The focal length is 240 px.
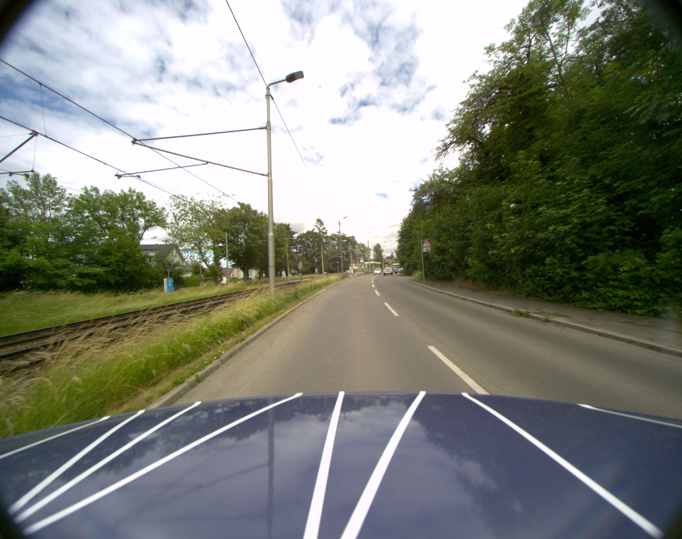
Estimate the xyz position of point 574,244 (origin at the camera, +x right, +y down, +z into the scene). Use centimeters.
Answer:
(667, -79, 688)

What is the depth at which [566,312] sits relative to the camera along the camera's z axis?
23.9 ft

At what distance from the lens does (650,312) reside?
5.63 m

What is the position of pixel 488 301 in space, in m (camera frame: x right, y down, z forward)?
(6.02, 1.21, 9.87)

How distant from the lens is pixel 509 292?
34.0 ft

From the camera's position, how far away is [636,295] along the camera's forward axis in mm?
5893

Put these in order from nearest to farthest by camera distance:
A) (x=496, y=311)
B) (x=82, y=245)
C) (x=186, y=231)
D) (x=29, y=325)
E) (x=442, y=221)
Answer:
(x=496, y=311), (x=29, y=325), (x=442, y=221), (x=186, y=231), (x=82, y=245)

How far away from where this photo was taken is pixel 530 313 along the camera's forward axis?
24.2 feet

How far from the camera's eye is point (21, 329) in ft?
37.3

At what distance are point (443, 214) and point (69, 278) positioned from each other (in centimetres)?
3708

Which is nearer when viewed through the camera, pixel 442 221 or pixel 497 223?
pixel 497 223

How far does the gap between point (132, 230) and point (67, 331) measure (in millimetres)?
36647

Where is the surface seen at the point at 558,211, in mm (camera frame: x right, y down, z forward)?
(7068, -1981, 7845)

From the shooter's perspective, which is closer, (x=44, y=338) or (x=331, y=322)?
(x=331, y=322)

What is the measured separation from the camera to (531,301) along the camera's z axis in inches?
357

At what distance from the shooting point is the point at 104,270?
26726mm

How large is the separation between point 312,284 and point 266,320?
8825mm

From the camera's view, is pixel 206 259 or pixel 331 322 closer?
pixel 331 322

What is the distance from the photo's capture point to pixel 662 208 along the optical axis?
542 cm

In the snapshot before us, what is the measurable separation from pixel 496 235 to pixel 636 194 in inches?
180

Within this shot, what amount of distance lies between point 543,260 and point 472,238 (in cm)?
538

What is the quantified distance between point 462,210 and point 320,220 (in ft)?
212

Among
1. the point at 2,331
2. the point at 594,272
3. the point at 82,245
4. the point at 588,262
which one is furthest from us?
the point at 82,245
